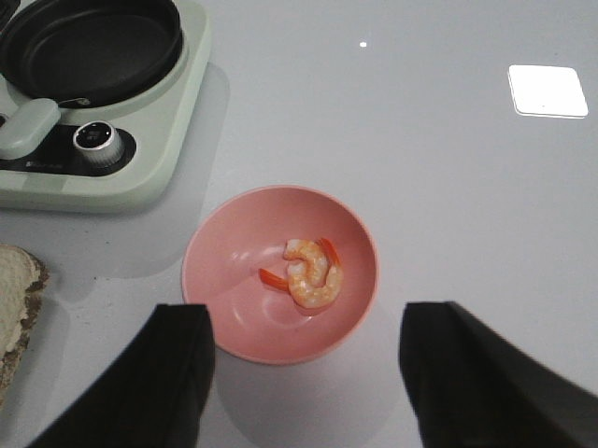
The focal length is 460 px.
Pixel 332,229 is 36 millimeters above the table.
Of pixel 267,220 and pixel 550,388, pixel 267,220 is lower.
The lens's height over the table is 340 millimeters.
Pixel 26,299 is 41 millimeters above the table.
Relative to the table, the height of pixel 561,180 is 0 millimeters.
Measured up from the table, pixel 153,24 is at 59 millimeters.
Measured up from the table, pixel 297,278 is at 18 millimeters.
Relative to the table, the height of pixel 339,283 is 17 millimeters.
